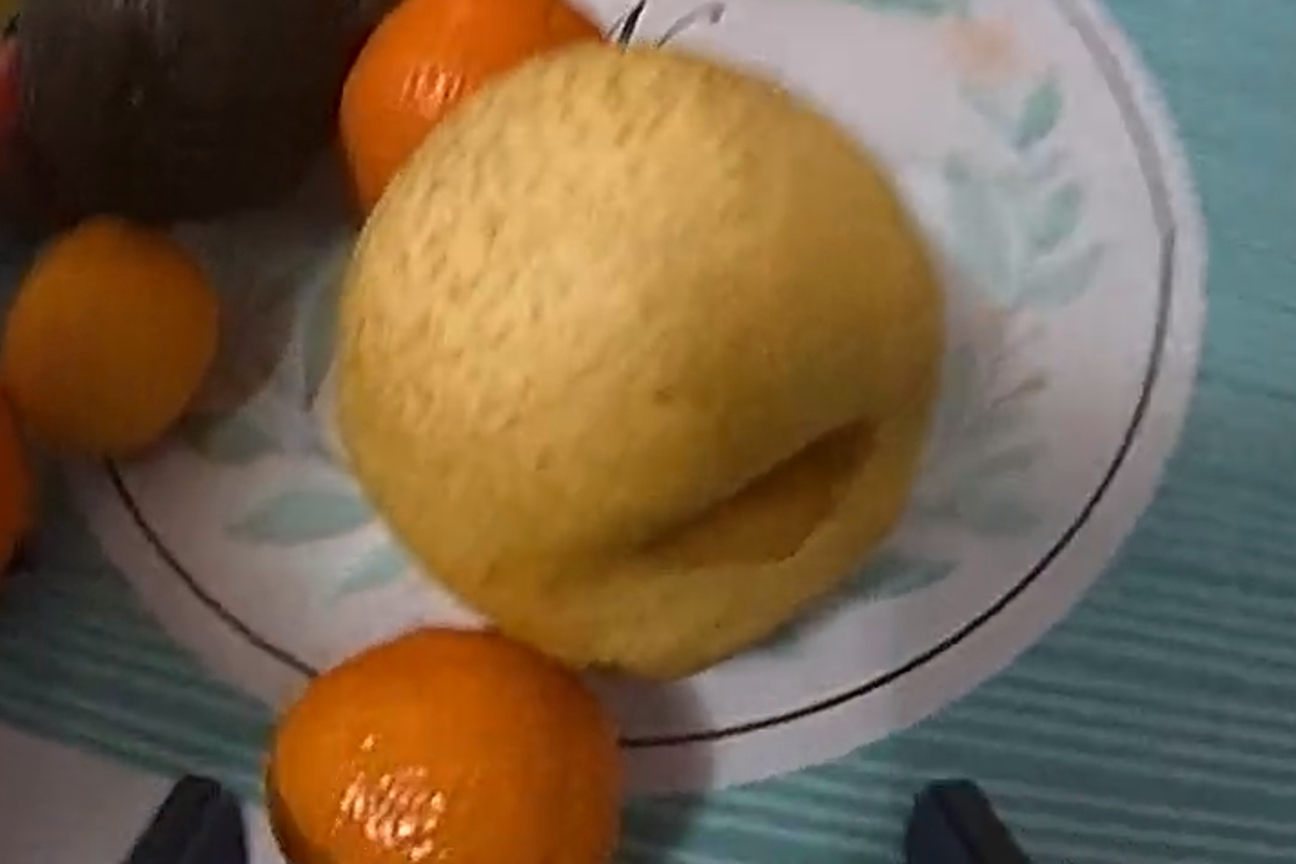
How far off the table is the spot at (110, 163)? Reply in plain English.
Its height is 3.6 cm.
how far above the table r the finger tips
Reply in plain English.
The tips are 1.7 cm up.
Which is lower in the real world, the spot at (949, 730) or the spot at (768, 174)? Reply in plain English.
The spot at (949, 730) is lower.
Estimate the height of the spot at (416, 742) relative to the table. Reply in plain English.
It's 3.6 cm up.
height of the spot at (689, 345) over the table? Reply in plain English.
It's 6.9 cm up.
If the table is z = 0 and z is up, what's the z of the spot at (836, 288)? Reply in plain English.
Its height is 6.5 cm.
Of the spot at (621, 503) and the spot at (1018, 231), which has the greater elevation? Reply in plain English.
It's the spot at (621, 503).
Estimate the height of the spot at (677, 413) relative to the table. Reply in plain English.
Its height is 6.5 cm.
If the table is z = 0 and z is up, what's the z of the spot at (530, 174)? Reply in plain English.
Its height is 7.2 cm.
